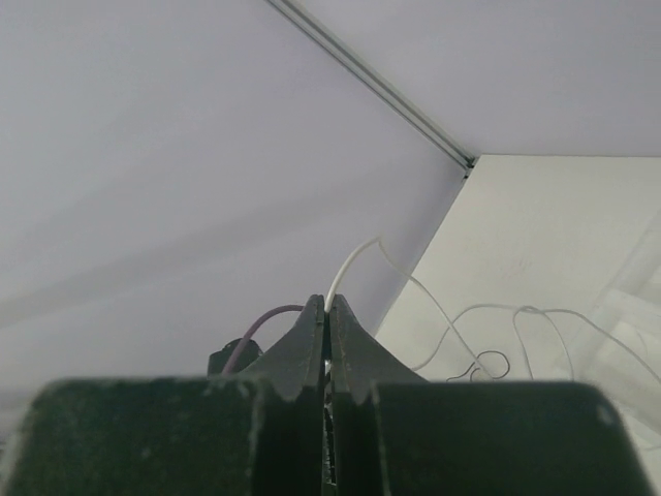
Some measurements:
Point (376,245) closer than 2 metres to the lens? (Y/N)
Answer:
Y.
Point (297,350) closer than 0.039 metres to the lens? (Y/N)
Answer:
N.
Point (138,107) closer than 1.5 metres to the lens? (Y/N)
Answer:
Y.
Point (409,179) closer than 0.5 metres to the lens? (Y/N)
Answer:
N.
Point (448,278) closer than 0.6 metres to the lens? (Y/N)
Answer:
N.
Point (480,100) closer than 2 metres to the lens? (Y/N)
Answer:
Y.
